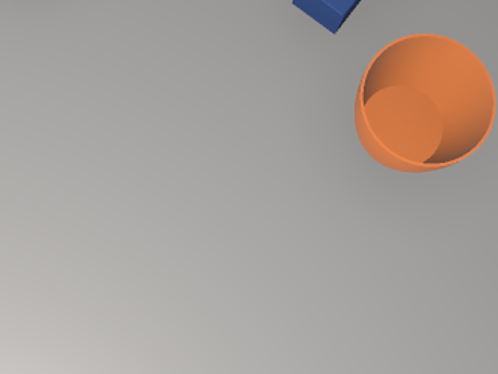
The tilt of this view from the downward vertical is 10 degrees.
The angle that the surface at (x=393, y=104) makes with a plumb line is 90 degrees.
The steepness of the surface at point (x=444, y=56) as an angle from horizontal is 84 degrees.
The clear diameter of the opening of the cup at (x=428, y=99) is 6.1 cm.
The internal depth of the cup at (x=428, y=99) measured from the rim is 5.4 cm.
